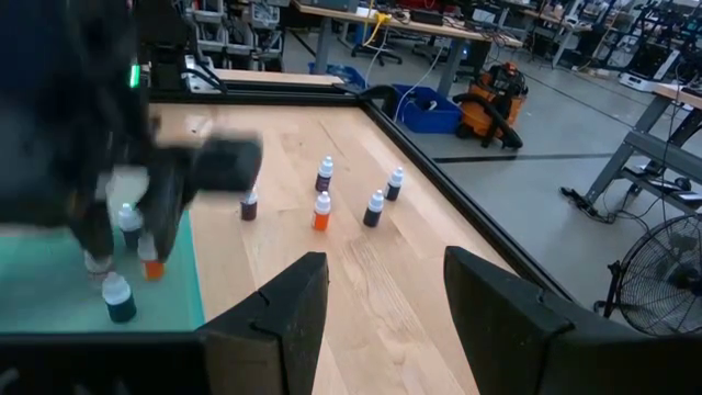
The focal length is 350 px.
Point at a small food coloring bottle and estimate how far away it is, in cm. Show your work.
Position in the image: (371, 218)
Endpoints: (368, 226), (381, 190)
Size in pixels = √((381 − 368)² + (226 − 190)²) = 38 px
Actual size ≈ 4.8 cm
Distance = focal length × actual size ÷ size in pixels = 350 × 4.8 ÷ 38 = 44.2 cm
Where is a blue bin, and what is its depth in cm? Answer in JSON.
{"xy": [437, 121], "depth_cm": 277.3}
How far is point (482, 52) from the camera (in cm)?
340.4
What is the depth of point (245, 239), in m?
0.383
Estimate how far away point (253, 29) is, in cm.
208.5
